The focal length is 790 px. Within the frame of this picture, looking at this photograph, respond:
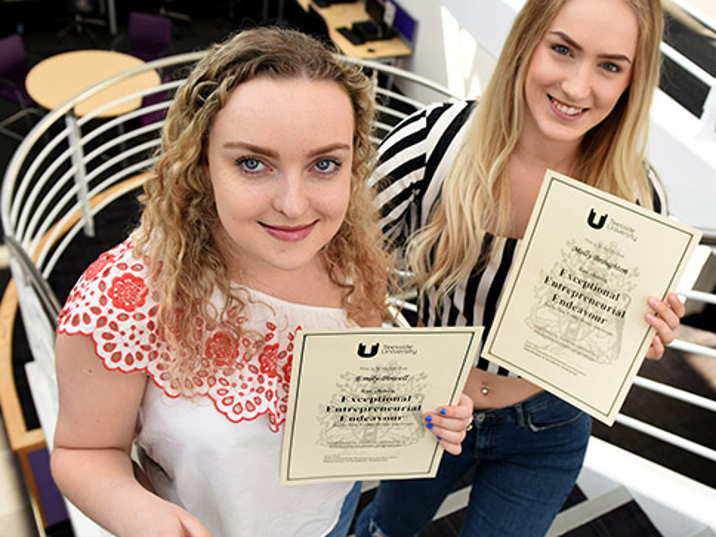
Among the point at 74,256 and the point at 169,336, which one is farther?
the point at 74,256

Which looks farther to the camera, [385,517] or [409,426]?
[385,517]

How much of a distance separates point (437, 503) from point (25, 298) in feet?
5.63

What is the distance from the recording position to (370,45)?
7.95m

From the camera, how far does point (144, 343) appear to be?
121 cm

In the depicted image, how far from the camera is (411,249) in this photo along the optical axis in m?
1.70

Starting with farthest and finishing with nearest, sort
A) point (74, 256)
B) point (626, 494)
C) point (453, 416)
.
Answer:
point (74, 256) → point (626, 494) → point (453, 416)

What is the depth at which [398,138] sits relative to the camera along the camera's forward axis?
65.8 inches

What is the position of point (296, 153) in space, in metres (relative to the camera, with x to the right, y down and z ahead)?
(-0.08, -0.16, 1.12)

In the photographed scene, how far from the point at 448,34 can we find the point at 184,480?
6643mm

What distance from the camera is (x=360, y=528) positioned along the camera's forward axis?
2215 mm

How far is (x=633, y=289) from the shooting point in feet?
4.92

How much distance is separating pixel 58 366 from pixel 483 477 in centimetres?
103

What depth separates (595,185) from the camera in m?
1.67

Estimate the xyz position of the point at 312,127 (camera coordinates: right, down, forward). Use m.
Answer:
(-0.06, -0.20, 1.12)

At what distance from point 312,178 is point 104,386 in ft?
1.44

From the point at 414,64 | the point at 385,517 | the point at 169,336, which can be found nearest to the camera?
the point at 169,336

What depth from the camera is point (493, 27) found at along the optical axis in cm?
377

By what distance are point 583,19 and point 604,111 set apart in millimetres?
181

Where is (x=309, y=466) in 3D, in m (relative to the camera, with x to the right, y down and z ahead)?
(-0.08, 0.33, 1.35)

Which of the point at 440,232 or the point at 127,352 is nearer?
the point at 127,352

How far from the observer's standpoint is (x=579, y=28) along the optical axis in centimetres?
148

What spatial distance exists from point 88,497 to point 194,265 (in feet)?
1.24
